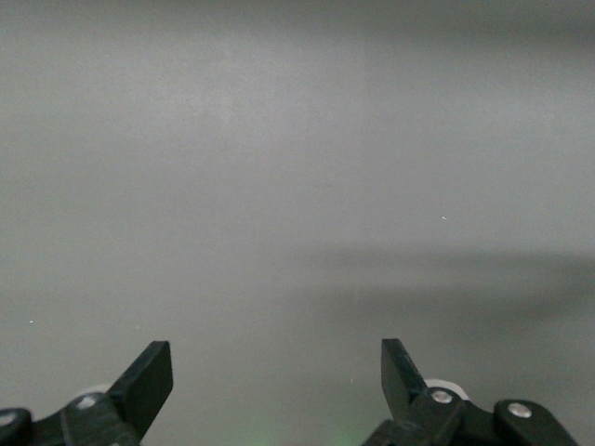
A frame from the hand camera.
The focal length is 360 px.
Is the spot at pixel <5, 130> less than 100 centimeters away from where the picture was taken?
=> Yes
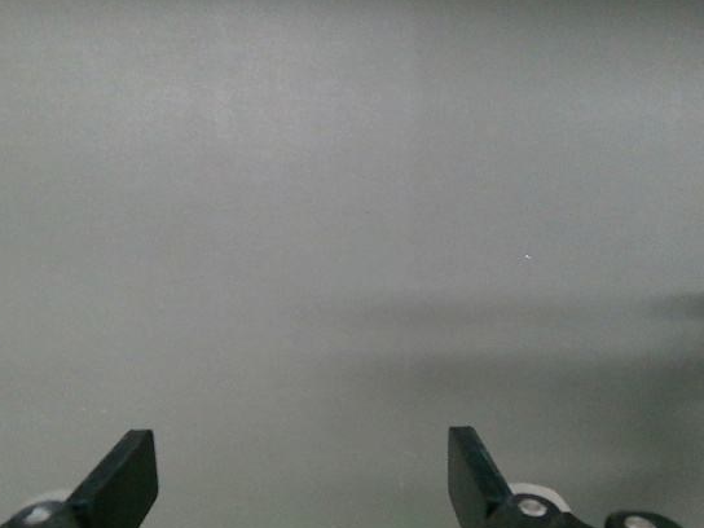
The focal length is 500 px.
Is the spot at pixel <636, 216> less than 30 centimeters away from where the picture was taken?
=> No
